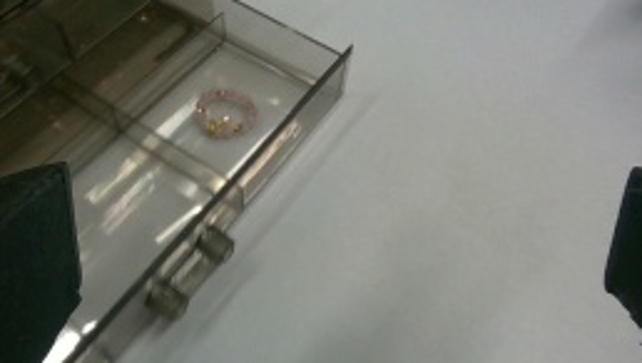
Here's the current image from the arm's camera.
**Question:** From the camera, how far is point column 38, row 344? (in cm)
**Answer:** The camera is 7.4 cm from point column 38, row 344.

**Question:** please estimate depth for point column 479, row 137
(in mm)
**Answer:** Roughly 247 mm from the viewpoint.

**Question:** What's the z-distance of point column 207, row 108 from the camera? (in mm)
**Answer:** I'd estimate 241 mm.

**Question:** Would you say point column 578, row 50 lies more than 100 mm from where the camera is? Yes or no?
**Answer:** Yes

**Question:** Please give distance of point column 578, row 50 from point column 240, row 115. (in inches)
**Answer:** About 7.1 in.

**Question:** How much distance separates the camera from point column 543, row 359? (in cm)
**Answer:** Approximately 19.3 cm.

